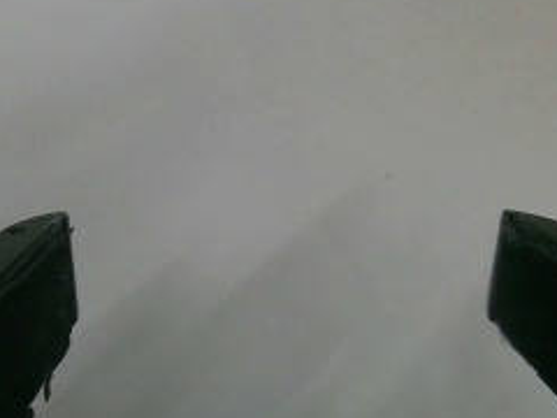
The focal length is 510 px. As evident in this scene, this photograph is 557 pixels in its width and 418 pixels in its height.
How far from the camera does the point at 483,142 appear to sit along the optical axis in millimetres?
169

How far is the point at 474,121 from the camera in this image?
17.2 centimetres

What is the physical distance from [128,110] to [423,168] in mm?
93

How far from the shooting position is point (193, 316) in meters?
0.13

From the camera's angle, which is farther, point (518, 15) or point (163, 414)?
point (518, 15)

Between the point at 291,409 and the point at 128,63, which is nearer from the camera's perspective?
the point at 291,409

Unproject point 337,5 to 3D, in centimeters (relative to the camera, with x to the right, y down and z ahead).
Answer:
(2.1, -7.5, 18.8)

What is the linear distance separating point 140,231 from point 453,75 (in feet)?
0.39

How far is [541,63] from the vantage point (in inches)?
7.45

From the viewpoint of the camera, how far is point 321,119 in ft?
0.54

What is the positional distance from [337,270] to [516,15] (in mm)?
131

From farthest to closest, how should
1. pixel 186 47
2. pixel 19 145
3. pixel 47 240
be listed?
pixel 186 47
pixel 19 145
pixel 47 240

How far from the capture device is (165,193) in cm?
14.3

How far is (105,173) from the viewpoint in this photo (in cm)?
14.3

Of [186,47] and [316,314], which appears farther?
[186,47]

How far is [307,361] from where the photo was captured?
12.8 centimetres

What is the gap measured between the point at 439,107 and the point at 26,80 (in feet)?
0.44

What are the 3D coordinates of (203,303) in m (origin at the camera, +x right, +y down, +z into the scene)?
(-0.020, 0.025, 0.131)

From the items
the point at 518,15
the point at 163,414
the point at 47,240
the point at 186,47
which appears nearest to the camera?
the point at 47,240

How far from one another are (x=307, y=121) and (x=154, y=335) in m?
0.08

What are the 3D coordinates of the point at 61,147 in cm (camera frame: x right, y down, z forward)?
(-6.5, -1.8, 14.4)

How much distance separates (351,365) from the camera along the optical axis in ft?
0.43
